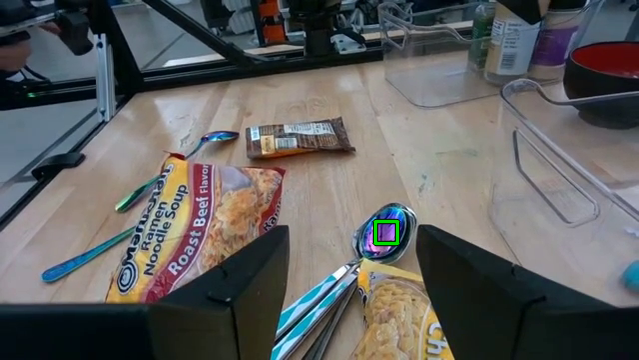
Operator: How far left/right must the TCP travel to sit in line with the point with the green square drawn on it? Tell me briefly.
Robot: About 39mm right, I think.
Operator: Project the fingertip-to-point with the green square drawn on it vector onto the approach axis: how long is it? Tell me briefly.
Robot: 120mm more.
